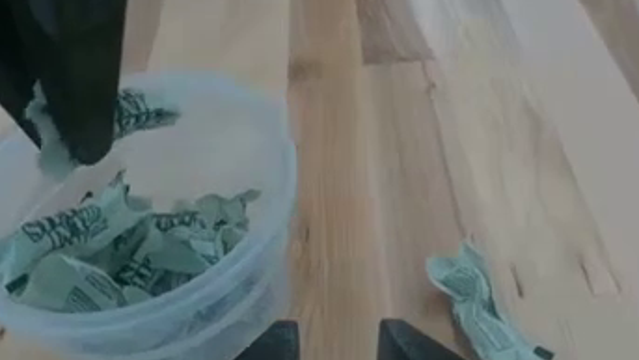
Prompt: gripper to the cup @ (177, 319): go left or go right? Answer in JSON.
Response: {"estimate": "left"}

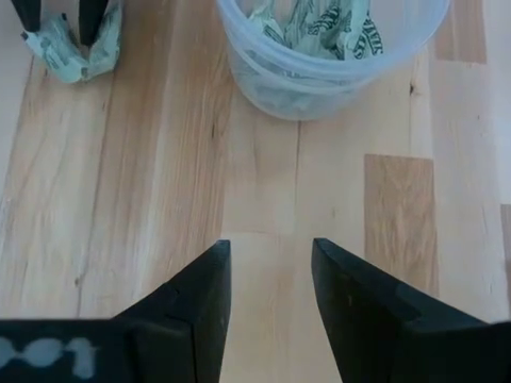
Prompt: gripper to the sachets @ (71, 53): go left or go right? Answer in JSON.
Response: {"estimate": "left"}

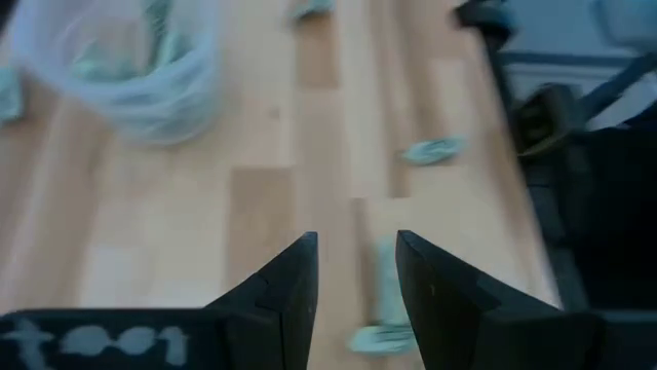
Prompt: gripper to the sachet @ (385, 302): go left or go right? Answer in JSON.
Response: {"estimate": "right"}

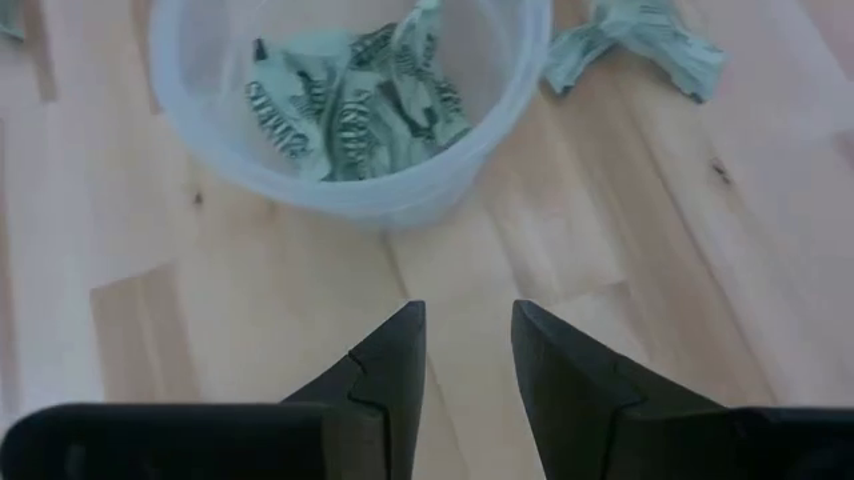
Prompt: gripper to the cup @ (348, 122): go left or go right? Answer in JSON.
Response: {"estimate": "left"}

